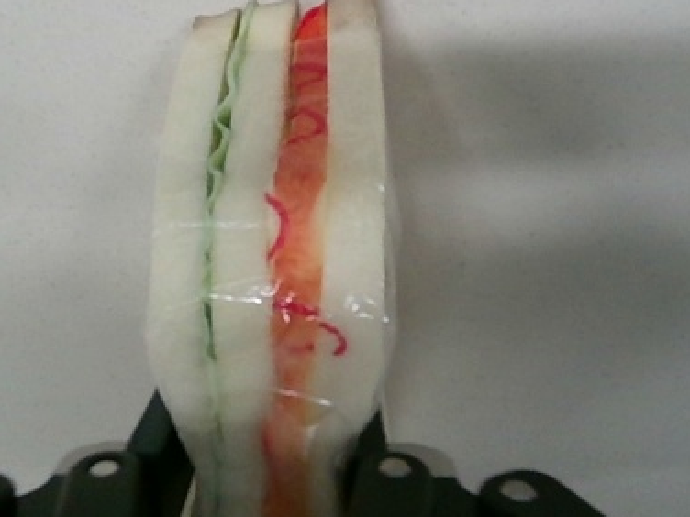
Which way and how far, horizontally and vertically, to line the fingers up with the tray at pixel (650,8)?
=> 3.6 inches to the right and 3.6 inches up
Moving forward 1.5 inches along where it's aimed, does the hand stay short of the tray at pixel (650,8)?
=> no
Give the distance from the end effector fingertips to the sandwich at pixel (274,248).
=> around 2.0 inches
